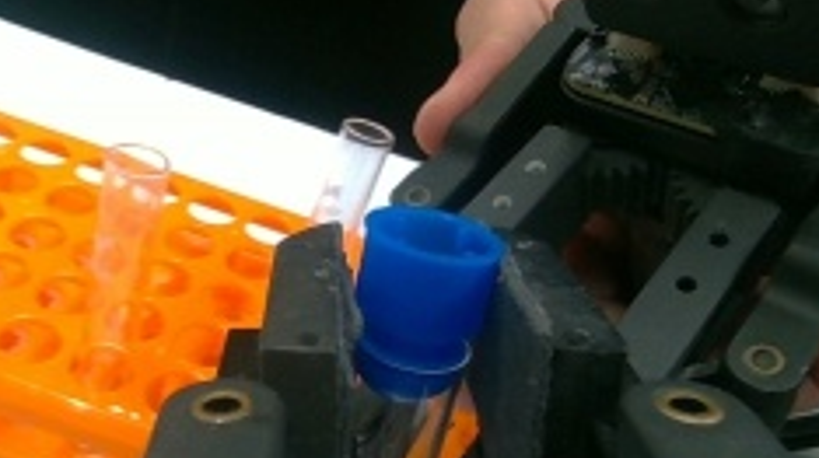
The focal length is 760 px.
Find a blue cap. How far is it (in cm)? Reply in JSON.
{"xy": [428, 256], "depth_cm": 9.2}
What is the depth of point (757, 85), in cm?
12.9
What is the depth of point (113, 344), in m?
0.205
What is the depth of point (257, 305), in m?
0.248
